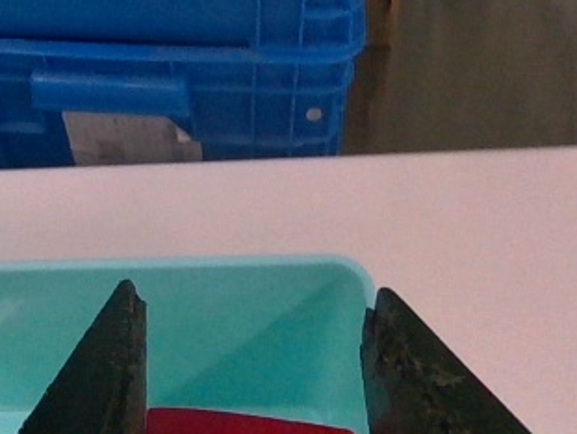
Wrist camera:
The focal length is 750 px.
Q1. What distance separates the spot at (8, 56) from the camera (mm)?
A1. 460 mm

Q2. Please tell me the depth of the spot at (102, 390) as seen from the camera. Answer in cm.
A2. 7.7 cm

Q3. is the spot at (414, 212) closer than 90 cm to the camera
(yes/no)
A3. Yes

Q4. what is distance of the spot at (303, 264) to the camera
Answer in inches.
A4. 11.0 in

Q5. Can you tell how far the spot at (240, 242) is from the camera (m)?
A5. 0.424 m

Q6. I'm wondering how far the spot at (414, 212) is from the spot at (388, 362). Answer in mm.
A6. 360 mm

